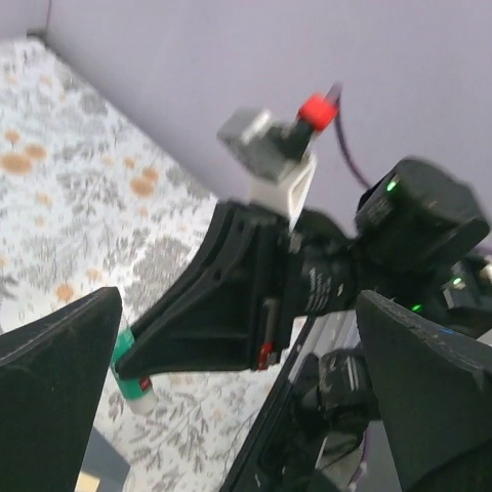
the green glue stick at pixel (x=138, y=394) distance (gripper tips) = 133 mm
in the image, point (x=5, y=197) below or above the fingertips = above
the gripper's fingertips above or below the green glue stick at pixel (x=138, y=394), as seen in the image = above
